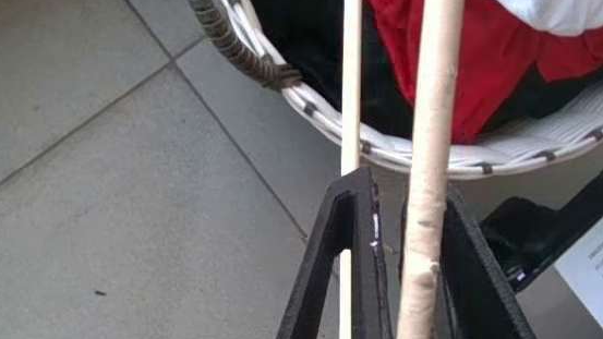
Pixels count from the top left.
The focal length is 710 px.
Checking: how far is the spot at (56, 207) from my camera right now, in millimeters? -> Roughly 724 mm.
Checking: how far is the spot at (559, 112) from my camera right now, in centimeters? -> Roughly 51.1 cm.
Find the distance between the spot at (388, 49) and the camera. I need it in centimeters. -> Roughly 47.2 cm.
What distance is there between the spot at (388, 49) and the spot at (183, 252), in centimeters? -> Roughly 36.5 cm.
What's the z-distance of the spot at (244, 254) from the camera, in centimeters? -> Roughly 75.4 cm.
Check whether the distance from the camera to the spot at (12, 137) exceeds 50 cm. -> Yes.
